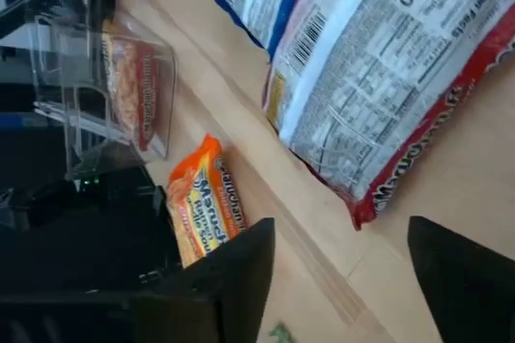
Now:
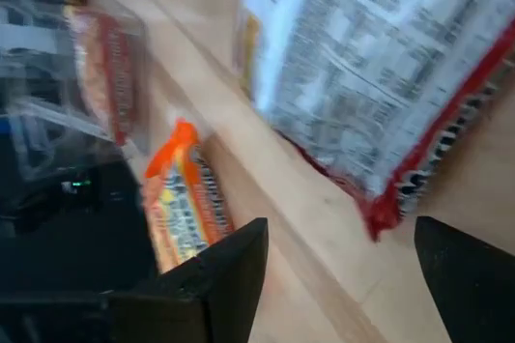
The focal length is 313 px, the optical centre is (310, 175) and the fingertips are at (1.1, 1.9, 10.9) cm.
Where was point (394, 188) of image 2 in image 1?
[371, 195]
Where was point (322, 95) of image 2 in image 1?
[326, 135]
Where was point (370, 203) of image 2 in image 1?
[355, 204]
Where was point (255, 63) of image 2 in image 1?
[281, 107]
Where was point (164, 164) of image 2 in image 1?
[189, 170]
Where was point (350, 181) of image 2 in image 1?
[342, 189]
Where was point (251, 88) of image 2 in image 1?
[278, 123]
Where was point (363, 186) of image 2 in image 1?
[351, 193]
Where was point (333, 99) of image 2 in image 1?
[334, 138]
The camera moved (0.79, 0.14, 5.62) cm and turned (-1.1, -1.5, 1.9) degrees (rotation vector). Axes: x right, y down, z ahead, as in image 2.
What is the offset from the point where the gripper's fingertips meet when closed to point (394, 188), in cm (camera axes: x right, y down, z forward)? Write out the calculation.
Same point in image 1: (371, 195)
Lens distortion: small
Without the rotation = (371, 195) rotated by (1.1, 1.5, -1.9) degrees = (380, 187)
Shift in x = 380 − 394 = -14 px
Pixels from centre = 380 − 310 = 70 px
Depth = (focal length × move right − pixels from centre × move ahead) / shift = (313 × 0.79 − 70 × 5.62) / (-14) = (247.27 − 393.4) / (-14) = -146.13 / (-14) = 10.4 cm
Right of the camera = (x − centre x) × depth / focal length = (394 − 310) × 10.4 / 313 = 2.8 cm
Down from the camera = (y − centre y) × depth / focal length = (188 − 175) × 10.4 / 313 = 0.4 cm
Offset = (right, down, depth) − fingertips = (2.8, 0.4, 10.4) − (1.1, 1.9, 10.9) = (1.7, -1.5, -0.5) cm
Between the fingers? maybe
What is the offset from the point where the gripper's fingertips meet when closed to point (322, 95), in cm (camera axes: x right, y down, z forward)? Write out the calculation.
Same point in image 1: (326, 135)
Lens distortion: small
Without the rotation = (326, 135) rotated by (1.1, 1.5, -1.9) degrees = (333, 128)
Shift in y = 128 − 95 = 33 px
Pixels from centre = 128 − 175 = -47 px
Depth = (focal length × move down − pixels from centre × move ahead) / shift = (313 × 0.14 − (-47) × 5.62) / 33 = (43.82 − (-264.14)) / 33 = 307.96 / 33 = 9.3 cm
Right of the camera = (x − centre x) × depth / focal length = (322 − 310) × 9.3 / 313 = 0.4 cm
Down from the camera = (y − centre y) × depth / focal length = (95 − 175) × 9.3 / 313 = -2.4 cm
Offset = (right, down, depth) − fingertips = (0.4, -2.4, 9.3) − (1.1, 1.9, 10.9) = (-0.7, -4.3, -1.6) cm
Between the fingers? no
